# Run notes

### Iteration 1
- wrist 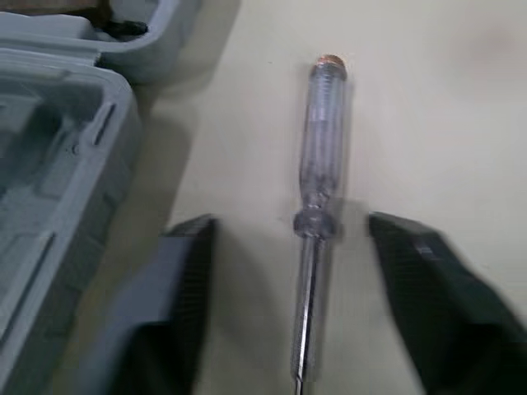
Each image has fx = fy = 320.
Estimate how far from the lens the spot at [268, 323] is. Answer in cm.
9.0 cm.
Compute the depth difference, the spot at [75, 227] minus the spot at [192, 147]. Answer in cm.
-3.0 cm.

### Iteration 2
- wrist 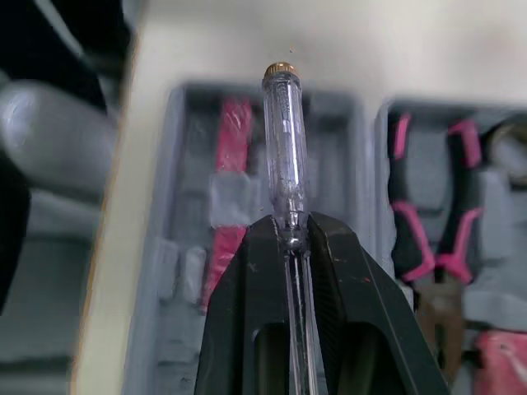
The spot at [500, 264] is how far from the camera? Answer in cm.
18.0 cm.
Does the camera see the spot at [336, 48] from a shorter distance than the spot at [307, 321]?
No.

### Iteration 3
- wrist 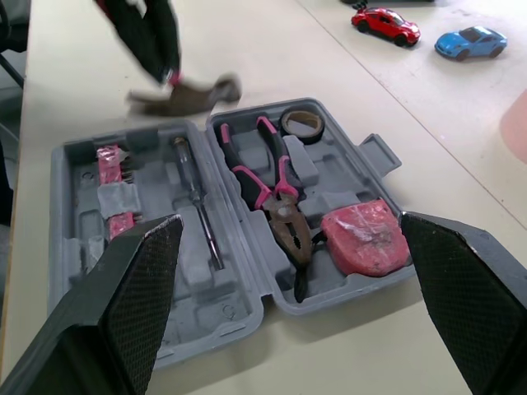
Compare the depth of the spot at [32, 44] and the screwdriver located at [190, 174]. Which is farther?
The spot at [32, 44].
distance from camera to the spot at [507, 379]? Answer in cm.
6.1 cm.
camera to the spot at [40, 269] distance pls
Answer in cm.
22.5 cm.
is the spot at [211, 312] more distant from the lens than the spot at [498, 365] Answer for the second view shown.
No.
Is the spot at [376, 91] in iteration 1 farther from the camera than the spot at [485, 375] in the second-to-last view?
No.
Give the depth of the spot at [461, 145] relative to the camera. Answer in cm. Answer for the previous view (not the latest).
19.7 cm.
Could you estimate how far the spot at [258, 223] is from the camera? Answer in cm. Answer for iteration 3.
23.9 cm.
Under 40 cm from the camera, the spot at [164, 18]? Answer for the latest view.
Yes.
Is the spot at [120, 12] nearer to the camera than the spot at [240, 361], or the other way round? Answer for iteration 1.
The spot at [240, 361].
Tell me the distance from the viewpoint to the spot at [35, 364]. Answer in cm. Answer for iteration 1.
7.3 cm.
